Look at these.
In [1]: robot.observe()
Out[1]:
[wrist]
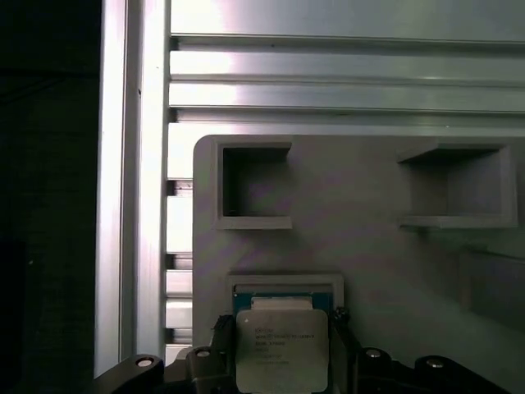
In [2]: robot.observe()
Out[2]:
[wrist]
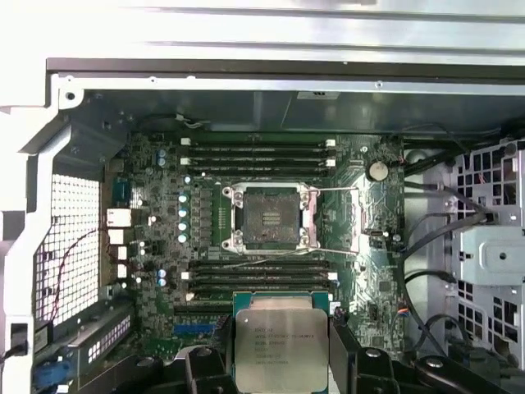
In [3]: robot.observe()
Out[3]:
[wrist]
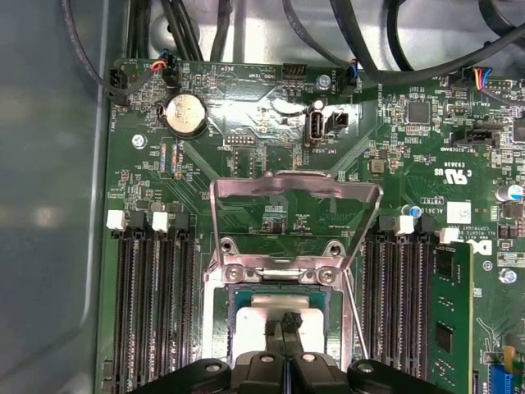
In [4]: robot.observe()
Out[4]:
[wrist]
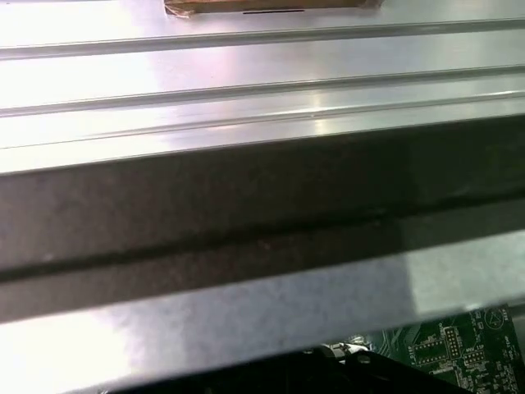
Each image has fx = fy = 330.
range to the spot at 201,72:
9 inches
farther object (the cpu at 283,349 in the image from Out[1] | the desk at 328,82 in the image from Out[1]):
The desk
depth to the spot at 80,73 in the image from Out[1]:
40 inches
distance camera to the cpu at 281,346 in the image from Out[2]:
6 inches
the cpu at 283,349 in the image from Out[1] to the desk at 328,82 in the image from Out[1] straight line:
6 inches
